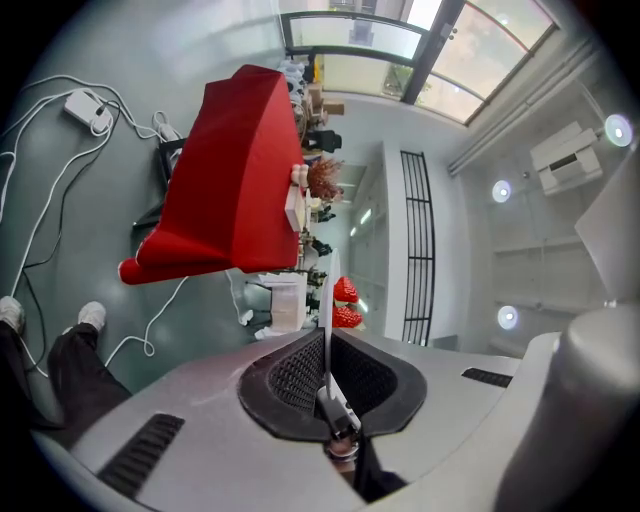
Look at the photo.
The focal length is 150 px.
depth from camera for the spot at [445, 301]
The spot at [445, 301] lies at roughly 3.24 m from the camera.
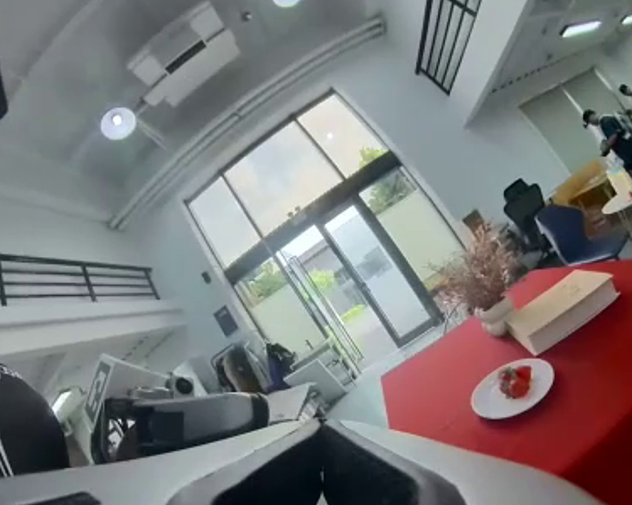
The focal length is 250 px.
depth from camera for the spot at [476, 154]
The spot at [476, 154] lies at roughly 3.51 m from the camera.
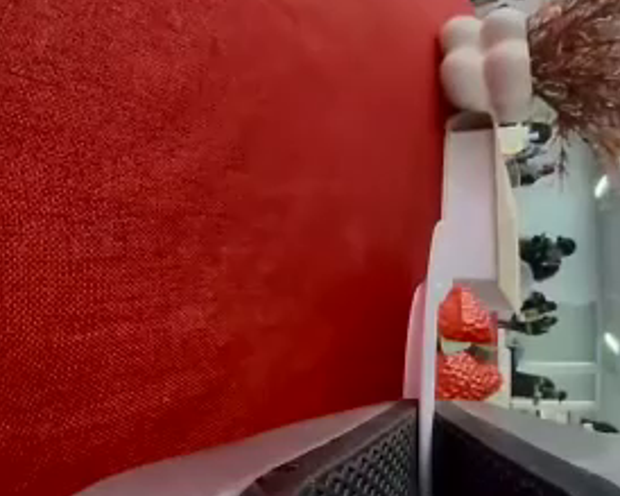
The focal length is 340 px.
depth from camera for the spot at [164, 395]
The spot at [164, 395] lies at roughly 0.08 m from the camera.
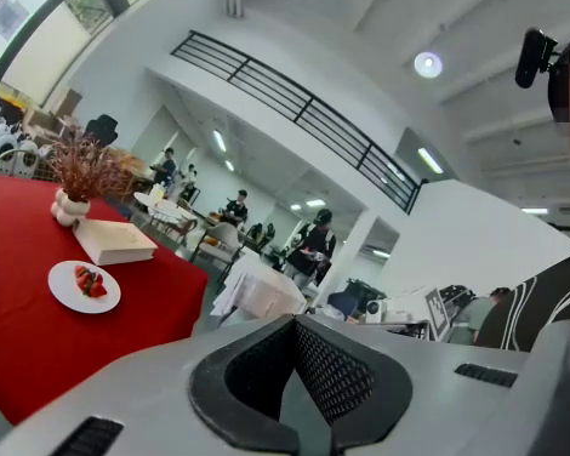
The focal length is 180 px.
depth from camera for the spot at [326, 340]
The spot at [326, 340] lies at roughly 0.08 m from the camera.
